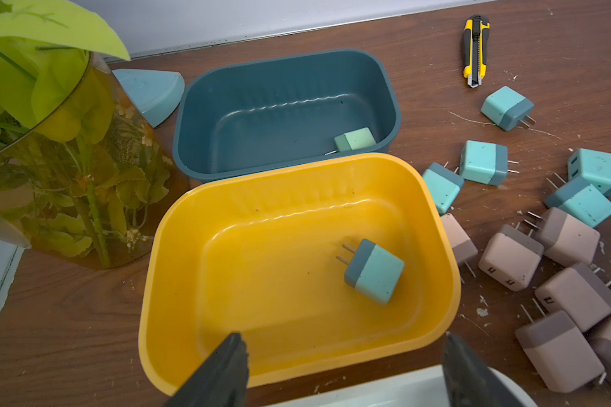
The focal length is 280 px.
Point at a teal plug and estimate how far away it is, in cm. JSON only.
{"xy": [372, 271], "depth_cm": 25.3}
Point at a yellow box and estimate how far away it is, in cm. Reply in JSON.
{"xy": [287, 174], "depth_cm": 27.5}
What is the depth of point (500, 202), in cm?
31.6
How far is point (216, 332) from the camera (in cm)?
25.6
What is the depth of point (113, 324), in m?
0.268
